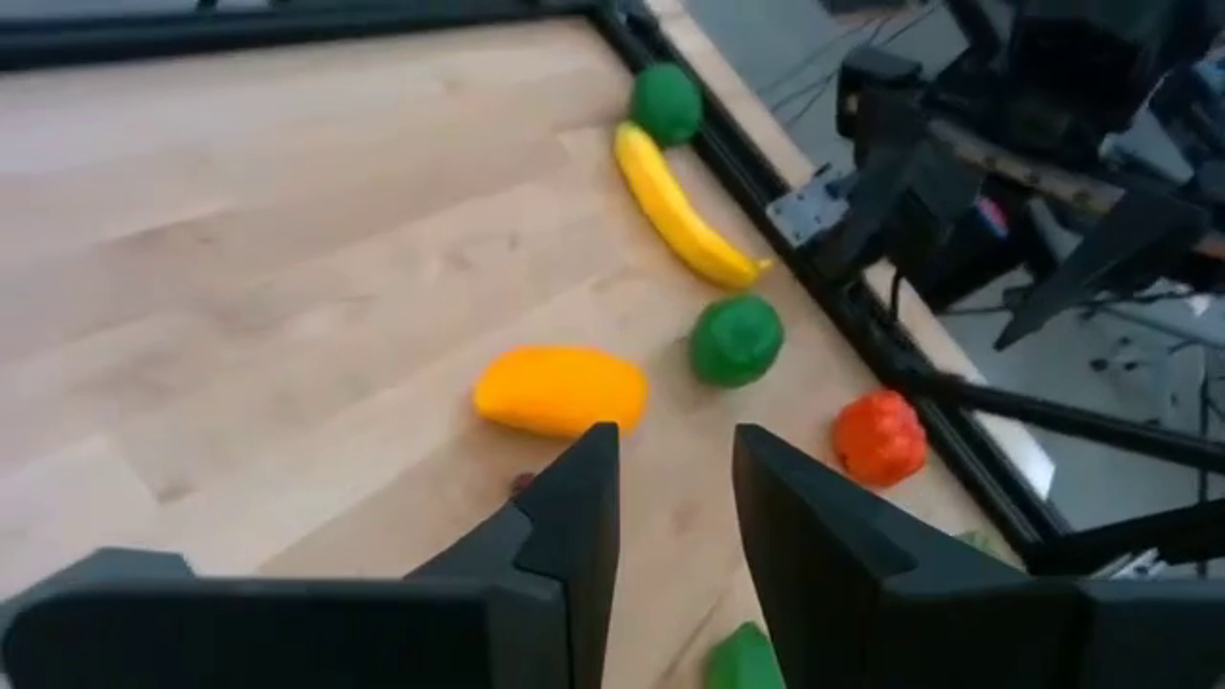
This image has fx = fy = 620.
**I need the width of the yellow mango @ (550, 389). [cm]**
About 5.3 cm.

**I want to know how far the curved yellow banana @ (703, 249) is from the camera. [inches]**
20.8 in, roughly.

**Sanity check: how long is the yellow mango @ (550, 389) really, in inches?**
About 4.2 in, I think.

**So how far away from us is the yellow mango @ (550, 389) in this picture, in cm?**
I'd estimate 36.2 cm.

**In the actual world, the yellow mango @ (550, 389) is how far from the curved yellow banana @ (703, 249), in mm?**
Somewhere around 228 mm.

